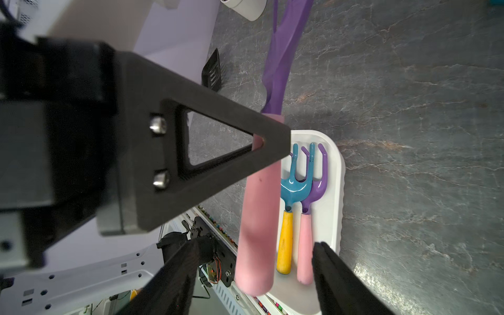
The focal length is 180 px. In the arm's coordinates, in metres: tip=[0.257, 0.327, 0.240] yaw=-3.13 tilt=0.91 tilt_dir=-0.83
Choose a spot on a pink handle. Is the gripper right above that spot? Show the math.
Pink handle: pixel (305, 248)
Spot straight below the gripper: (256, 253)
Gap right in the image ≈ -0.073 m (as if seen from straight overhead; perspective puts the point's pixel right of the landing spot)
Gap up in the image ≈ -0.060 m (as if seen from straight overhead; perspective puts the point's pixel above the landing spot)
Image right, in the arm's axes = (cos(yaw), sin(yaw)) = (cos(-3.13), sin(-3.13)) = (-1.000, -0.012)
Image up, in the arm's axes = (-sin(yaw), cos(yaw)) = (0.012, -1.000)
Move = gap right · image right + gap up · image up = -0.073 · (-1.000, -0.012) + (-0.060) · (0.012, -1.000) = (0.072, 0.061) m
Goal = tip + move = (0.257, 0.327) + (0.072, 0.061) = (0.329, 0.388) m
Length of the move = √(0.072² + 0.061²) = 0.094 m
Lined up (within 0.02 m)? 0.094 ≥ 0.02, so no
